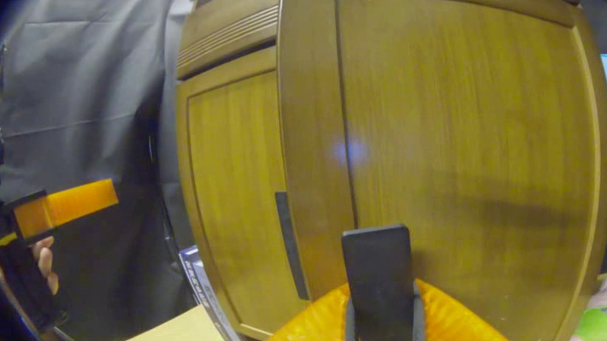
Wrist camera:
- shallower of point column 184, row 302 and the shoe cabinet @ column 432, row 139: The shoe cabinet @ column 432, row 139
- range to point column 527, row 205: 5.2 in
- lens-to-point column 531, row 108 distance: 5.0 in
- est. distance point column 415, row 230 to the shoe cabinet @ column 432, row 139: 2.4 in
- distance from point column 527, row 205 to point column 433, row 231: 2.8 in
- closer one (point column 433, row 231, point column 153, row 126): Point column 433, row 231
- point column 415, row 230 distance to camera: 5.8 in
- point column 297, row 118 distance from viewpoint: 5.9 in
